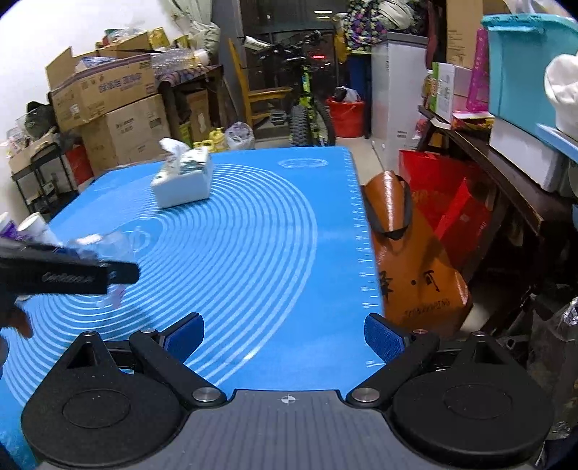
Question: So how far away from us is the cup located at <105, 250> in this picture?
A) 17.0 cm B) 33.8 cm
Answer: B

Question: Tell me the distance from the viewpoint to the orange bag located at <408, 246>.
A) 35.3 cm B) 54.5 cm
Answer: B

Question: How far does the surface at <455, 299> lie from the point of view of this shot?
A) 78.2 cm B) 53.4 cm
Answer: B

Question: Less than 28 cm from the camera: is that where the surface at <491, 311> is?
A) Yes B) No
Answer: B

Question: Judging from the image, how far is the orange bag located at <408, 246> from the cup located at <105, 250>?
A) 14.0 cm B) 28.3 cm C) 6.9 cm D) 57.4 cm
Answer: D

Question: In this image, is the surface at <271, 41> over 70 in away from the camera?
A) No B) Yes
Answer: B

